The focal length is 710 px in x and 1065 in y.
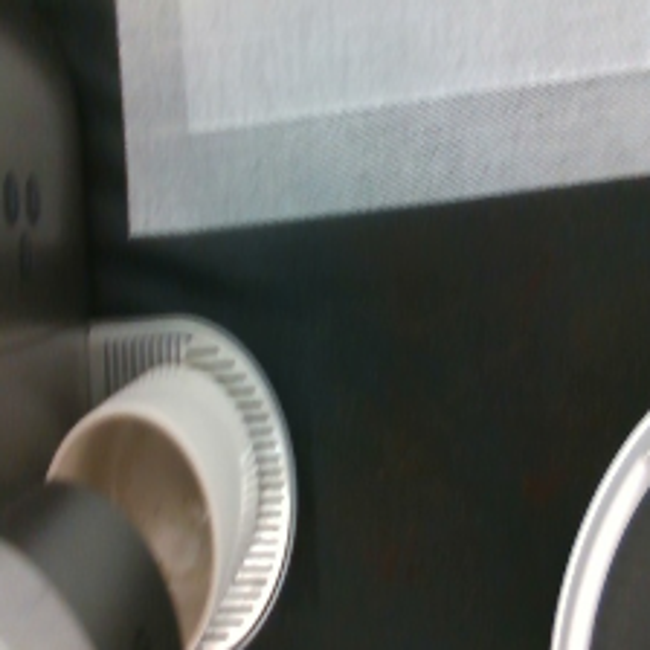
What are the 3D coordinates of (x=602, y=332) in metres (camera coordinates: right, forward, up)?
(0.164, 0.443, -0.003)

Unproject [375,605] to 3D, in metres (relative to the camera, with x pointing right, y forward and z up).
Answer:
(0.026, 0.464, -0.121)

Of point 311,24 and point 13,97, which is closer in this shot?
point 13,97

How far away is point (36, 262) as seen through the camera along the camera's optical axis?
386mm

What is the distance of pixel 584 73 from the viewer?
0.435 metres

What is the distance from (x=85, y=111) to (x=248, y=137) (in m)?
0.104

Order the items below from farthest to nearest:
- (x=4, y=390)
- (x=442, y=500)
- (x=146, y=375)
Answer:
(x=442, y=500), (x=146, y=375), (x=4, y=390)

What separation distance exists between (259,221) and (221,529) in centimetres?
14.6

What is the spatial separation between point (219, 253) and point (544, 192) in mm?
205

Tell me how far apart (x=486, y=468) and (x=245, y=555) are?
155 mm

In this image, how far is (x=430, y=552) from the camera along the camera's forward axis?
459 millimetres

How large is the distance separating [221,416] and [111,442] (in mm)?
67

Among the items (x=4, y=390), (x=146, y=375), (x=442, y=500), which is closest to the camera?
(x=4, y=390)

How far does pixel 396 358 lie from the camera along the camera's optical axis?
1.488 feet

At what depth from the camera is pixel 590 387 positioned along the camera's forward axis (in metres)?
0.445

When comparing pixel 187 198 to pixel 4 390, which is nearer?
pixel 4 390

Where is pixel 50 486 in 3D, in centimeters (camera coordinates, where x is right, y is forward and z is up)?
(-10.1, 25.6, -3.8)

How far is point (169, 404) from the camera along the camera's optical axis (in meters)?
0.376

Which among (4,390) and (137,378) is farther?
(137,378)

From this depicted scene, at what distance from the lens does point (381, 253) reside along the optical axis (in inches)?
17.72

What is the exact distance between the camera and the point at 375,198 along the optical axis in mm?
449

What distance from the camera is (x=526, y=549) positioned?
0.454 meters

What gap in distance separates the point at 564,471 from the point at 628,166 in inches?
5.13
